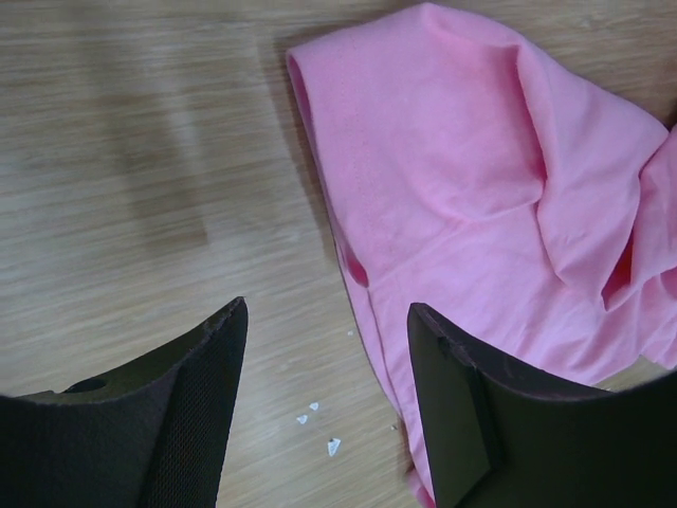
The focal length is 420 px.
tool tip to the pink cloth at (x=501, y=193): 123 millimeters
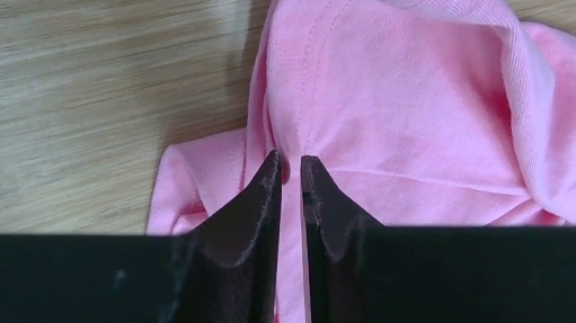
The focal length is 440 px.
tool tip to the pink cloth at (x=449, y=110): 73 millimeters
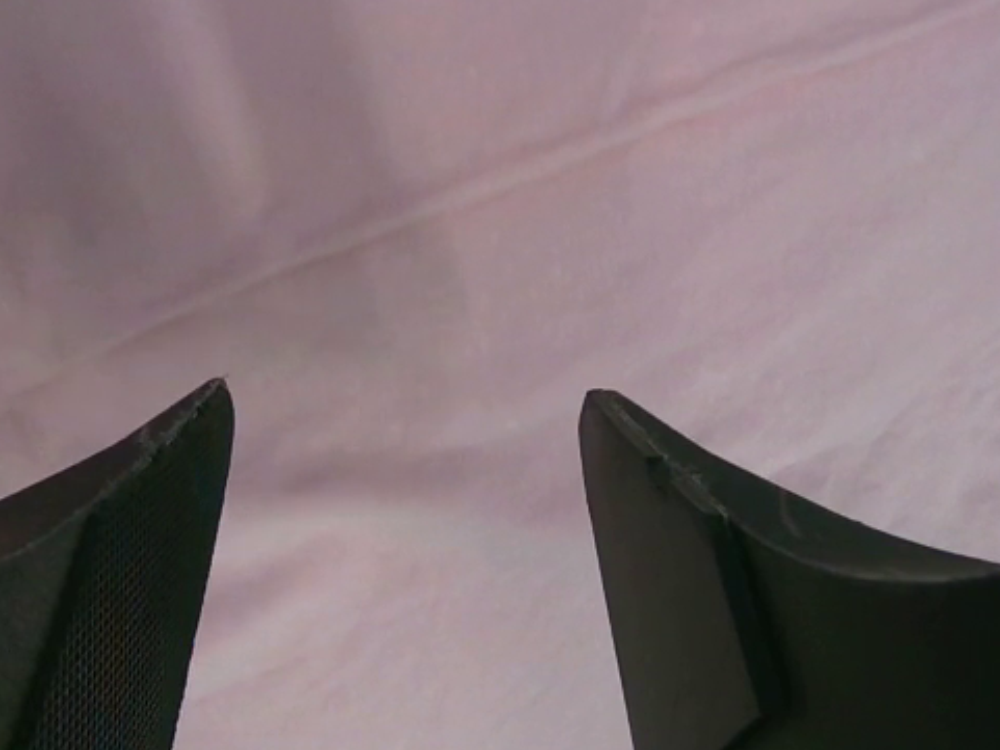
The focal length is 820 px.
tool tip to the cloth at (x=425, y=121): 66 millimeters
